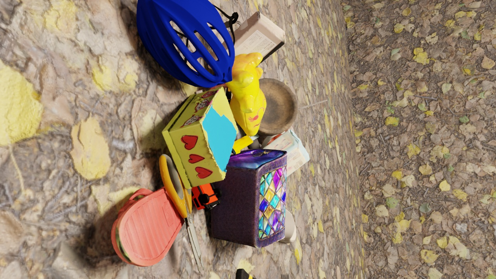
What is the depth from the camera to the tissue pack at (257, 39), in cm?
83.5
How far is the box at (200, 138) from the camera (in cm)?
69.9
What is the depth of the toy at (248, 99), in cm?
83.8
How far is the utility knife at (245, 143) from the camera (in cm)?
90.5
